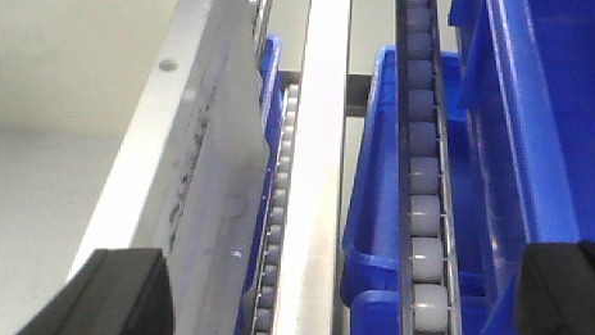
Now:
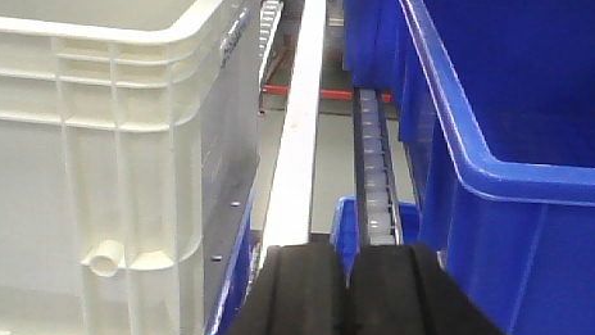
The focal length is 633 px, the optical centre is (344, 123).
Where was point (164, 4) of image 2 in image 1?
out of view
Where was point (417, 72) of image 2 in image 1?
[491, 55]
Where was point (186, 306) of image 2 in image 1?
out of view
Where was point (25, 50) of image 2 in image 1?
out of view
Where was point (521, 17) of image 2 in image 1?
out of view
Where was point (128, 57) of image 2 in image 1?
out of view
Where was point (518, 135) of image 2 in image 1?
out of view
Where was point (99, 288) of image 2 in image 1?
out of view
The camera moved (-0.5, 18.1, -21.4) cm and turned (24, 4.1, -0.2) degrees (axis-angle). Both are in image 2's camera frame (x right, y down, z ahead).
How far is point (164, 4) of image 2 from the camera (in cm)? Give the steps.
Same point in image 1: out of view, so can't triangulate
Estimated depth ≈ 59.1 cm
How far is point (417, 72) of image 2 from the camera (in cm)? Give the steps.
Same point in image 1: (491, 55)
Lens distortion: small
With the camera's turn undone = (491, 55) rotated by (-24, -4.1, 0.2) degrees = (449, 327)
Disparity in y = 327 − 72 = 255 px
Pixels from centre = 327 − 123 = 204 px
Depth = (focal length × move down − pixels from centre × move ahead) / disparity = (633 × 18.1 − 204 × (-21.4)) / 255 = (11457.3 − (-4365.6)) / 255 = 15822.9 / 255 = 62.1 cm
